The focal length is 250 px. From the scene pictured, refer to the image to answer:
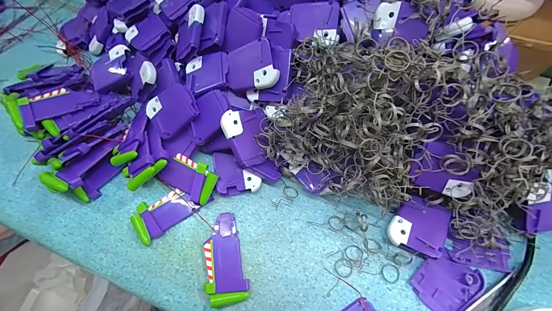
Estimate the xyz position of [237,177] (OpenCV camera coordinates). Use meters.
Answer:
(-0.045, 0.026, 0.298)

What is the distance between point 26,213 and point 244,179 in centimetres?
26.5

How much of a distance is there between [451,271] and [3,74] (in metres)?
0.649

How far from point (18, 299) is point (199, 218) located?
2.253 feet

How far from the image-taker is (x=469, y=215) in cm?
25.8

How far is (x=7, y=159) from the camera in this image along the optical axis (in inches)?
13.11

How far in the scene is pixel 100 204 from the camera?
306mm

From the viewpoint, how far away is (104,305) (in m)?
0.564

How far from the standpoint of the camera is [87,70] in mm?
363

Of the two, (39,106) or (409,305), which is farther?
(39,106)

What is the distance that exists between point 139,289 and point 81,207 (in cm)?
12.5

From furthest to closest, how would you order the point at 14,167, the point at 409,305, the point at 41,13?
1. the point at 41,13
2. the point at 14,167
3. the point at 409,305

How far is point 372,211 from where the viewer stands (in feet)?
0.963

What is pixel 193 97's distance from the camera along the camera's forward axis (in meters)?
0.294

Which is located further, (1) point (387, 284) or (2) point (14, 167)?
(2) point (14, 167)

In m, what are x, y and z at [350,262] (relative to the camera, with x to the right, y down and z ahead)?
(0.080, 0.114, 0.272)

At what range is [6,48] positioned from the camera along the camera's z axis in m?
0.398

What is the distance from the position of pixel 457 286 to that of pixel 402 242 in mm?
70

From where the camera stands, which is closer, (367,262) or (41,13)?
(367,262)

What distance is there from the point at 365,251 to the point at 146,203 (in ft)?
0.833

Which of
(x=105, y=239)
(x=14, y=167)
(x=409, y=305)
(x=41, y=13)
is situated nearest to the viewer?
(x=409, y=305)

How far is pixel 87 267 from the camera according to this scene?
0.922 feet

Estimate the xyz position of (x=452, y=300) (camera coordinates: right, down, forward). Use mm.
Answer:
(174, 144, 251)
